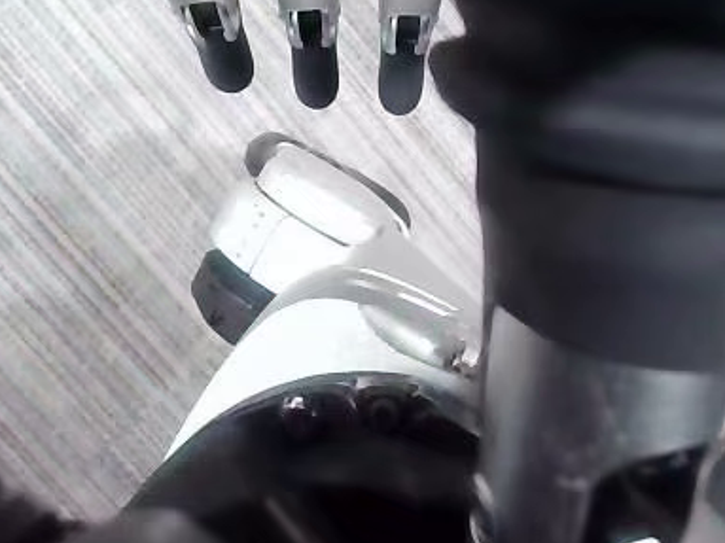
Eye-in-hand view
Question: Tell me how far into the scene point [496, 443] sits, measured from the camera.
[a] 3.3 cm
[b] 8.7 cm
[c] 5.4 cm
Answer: b

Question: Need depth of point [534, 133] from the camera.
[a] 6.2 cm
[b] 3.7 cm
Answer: a

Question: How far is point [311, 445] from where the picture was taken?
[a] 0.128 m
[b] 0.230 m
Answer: a

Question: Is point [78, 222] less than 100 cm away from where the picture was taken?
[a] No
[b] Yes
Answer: b

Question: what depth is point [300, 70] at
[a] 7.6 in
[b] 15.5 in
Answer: a

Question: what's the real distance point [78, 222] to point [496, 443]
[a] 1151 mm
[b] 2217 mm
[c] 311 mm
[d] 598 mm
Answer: d

